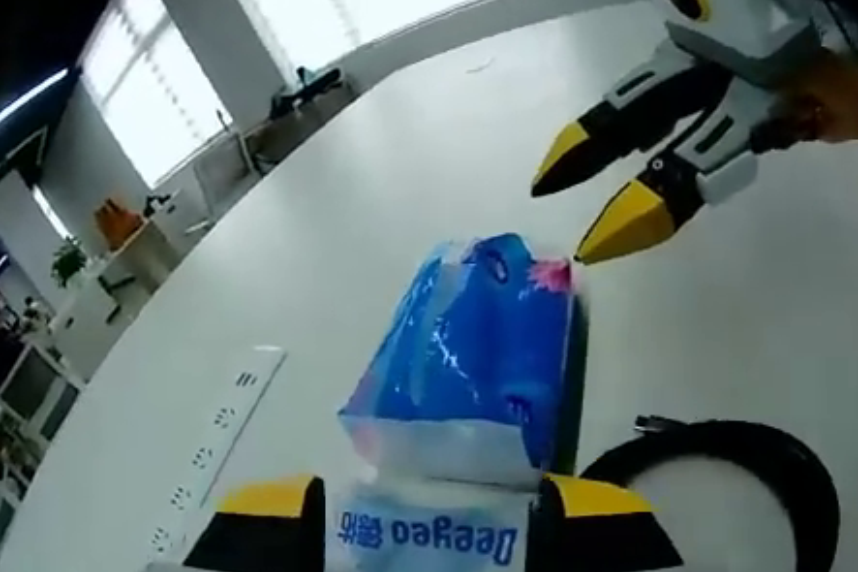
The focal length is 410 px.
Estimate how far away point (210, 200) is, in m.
2.030
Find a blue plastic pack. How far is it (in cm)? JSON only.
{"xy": [456, 400], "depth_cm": 16.4}
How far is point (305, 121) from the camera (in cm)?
205.7
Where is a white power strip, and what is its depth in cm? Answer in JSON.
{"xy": [223, 419], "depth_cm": 31.3}
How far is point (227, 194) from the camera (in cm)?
215.0
